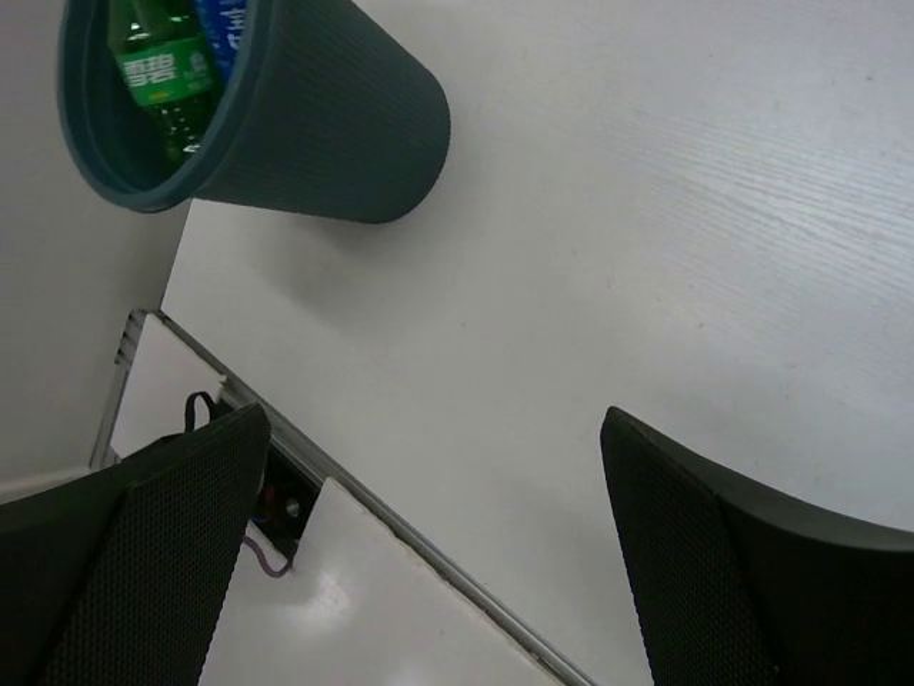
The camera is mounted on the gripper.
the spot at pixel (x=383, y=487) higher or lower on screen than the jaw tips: lower
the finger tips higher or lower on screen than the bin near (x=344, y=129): lower
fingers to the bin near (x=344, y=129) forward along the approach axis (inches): 11.4
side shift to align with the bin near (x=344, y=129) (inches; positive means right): -3.0
